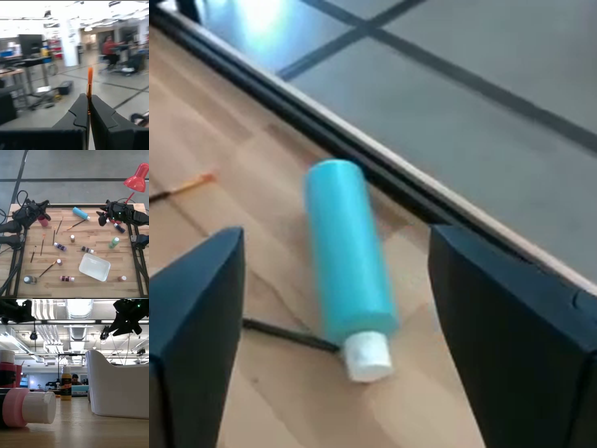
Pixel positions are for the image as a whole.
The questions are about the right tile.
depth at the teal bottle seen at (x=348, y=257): 35.3 cm
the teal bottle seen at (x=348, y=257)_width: 5.1 cm
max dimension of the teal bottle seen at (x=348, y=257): 16.4 cm
